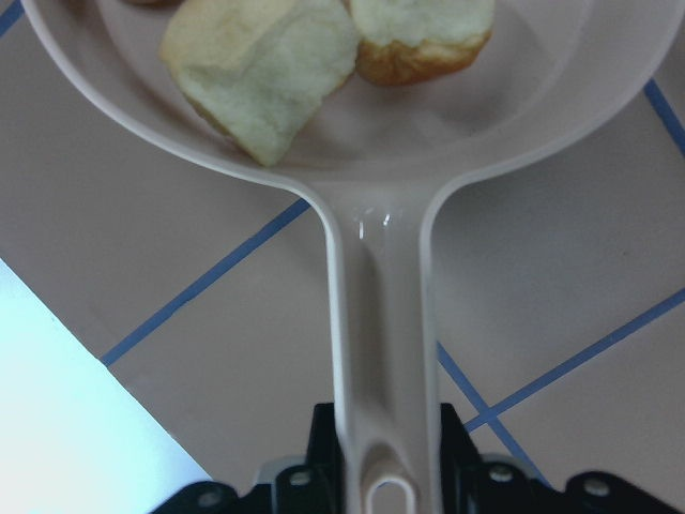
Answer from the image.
<question>What's nearer the camera in this picture, pixel (590, 165) or pixel (638, 414)?</question>
<answer>Pixel (590, 165).</answer>
<question>Need depth of pixel (111, 60) from the camera. Report lengths in mm.</question>
<answer>171 mm.</answer>
<question>depth of pixel (244, 424)
Report lengths in mm.</question>
<answer>446 mm.</answer>
<question>Say how far pixel (638, 414) is from pixel (244, 424). Report lengths in mm.</question>
<answer>344 mm.</answer>
<question>Estimate the real-world distance between pixel (590, 165) and pixel (111, 60). Report lengths in mm.</question>
<answer>324 mm.</answer>
